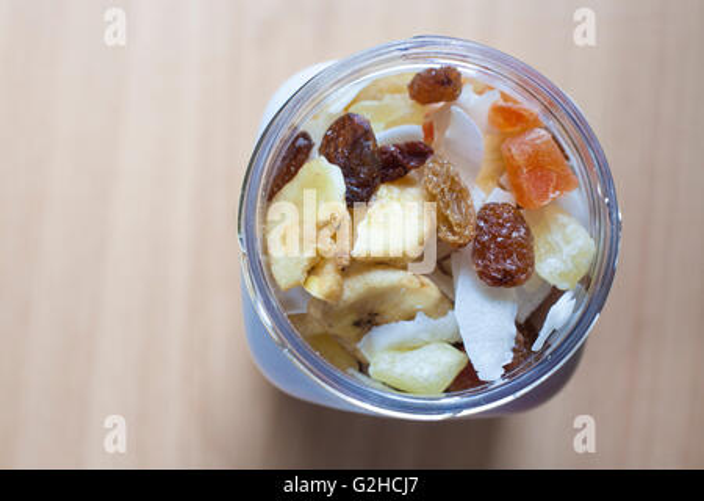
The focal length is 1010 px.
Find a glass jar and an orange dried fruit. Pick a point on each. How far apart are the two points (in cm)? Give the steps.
Glass jar: at (352, 390), depth ≈ 20.6 cm
Orange dried fruit: at (537, 168), depth ≈ 21.0 cm
Gap across the image ≈ 6.0 cm
Depth gap = 21.0 - 20.6 = 0.4 cm
Distance = √(gap across the image² + depth gap²) = √(6.0² + 0.4²) = 6.0 cm
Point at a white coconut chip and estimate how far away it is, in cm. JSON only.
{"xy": [484, 318], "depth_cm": 20.5}
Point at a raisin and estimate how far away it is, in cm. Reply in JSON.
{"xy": [449, 202], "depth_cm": 20.7}
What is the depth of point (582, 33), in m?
0.271
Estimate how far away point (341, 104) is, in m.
0.221
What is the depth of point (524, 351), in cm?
21.3
